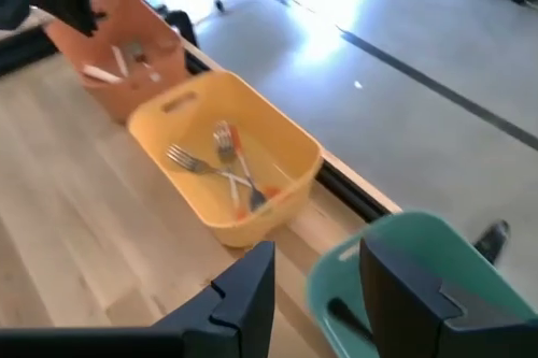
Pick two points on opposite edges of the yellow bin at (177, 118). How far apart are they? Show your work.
Real span ≈ 15.7 cm
Opposite edges: (180, 190), (279, 110)
Apparent span = √((279 − 180)² + (190 − 110)²) = 127 px
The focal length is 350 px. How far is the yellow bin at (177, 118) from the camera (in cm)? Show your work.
Depth = focal length × real span ÷ apparent span = 350 × 15.7 ÷ 127 = 43.3 cm
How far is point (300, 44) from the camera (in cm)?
204.5
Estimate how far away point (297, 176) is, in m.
0.43
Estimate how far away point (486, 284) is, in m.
0.29
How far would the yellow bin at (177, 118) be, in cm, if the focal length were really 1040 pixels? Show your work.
Depth = focal length × real span ÷ apparent span = 1040 × 15.7 ÷ 127 = 128.6 cm
